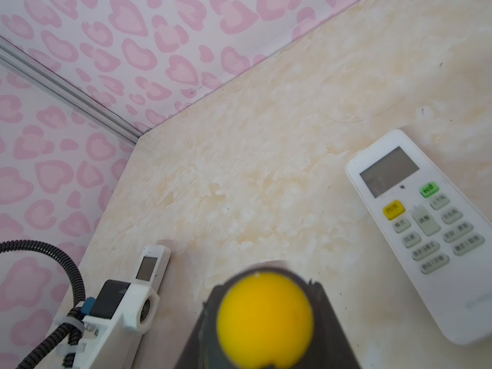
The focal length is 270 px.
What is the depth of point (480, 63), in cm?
22.0
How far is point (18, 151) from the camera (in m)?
0.581
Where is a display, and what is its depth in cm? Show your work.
Position in the image: (396, 167)
Edge pixels: (380, 159), (397, 183)
Size in pixels = √((397 − 380)² + (183 − 159)²) = 29 px
True size ≈ 2.2 cm
Distance from the camera = focal length × true size ÷ size in pixels = 270 × 2.2 ÷ 29 = 20.5 cm
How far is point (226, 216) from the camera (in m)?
0.326
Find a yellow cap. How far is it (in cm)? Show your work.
Position in the image: (265, 322)
Edge pixels: (216, 322), (313, 322)
Size in pixels = 313 − 216 = 97 px
True size ≈ 2.3 cm
Distance from the camera = focal length × true size ÷ size in pixels = 270 × 2.3 ÷ 97 = 6.4 cm
